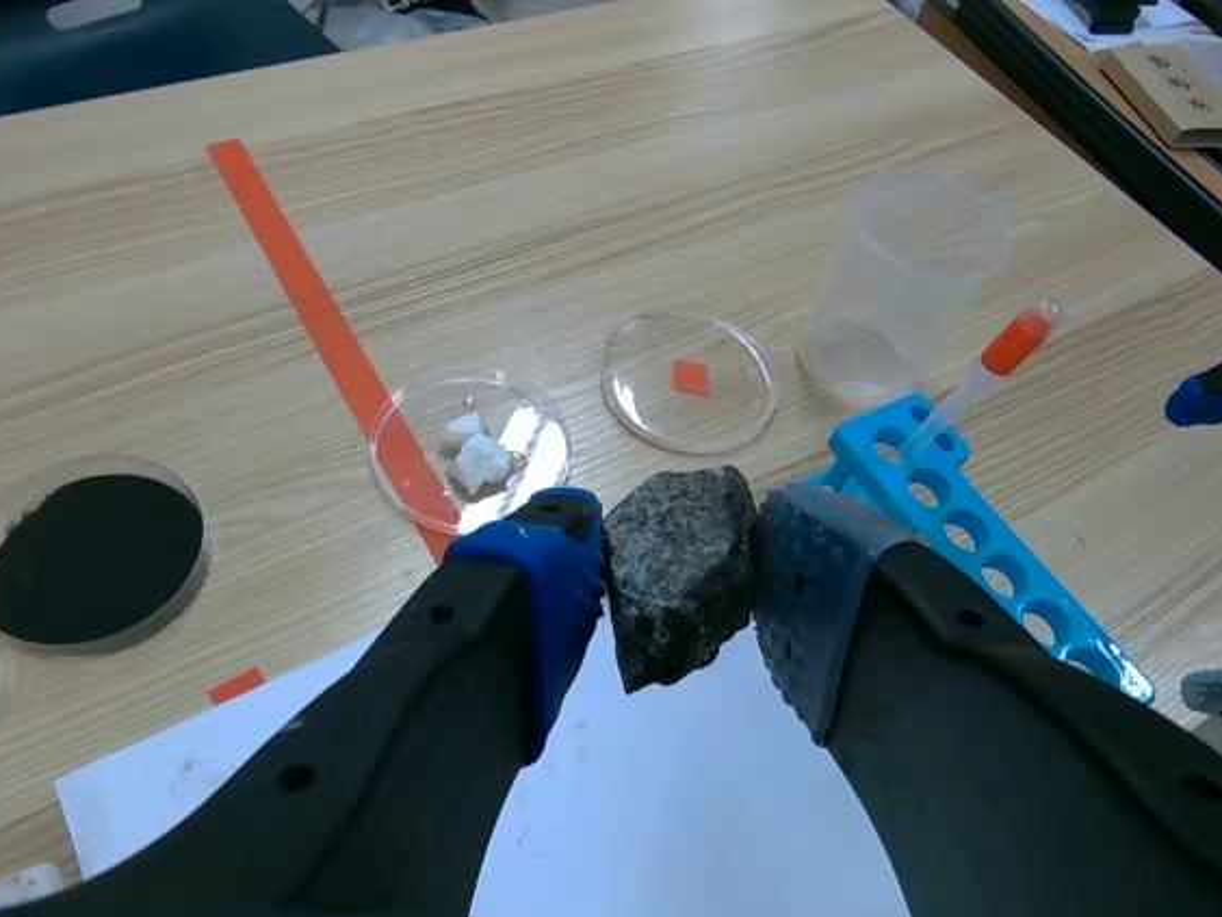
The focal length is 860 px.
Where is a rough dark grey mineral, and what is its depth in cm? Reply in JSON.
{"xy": [679, 553], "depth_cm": 14.1}
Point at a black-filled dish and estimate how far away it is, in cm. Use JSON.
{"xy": [92, 558], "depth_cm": 34.2}
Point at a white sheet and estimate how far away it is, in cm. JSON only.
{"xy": [713, 835], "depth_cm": 32.3}
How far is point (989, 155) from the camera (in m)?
0.606
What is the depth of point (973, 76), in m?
0.661
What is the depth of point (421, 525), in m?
0.375
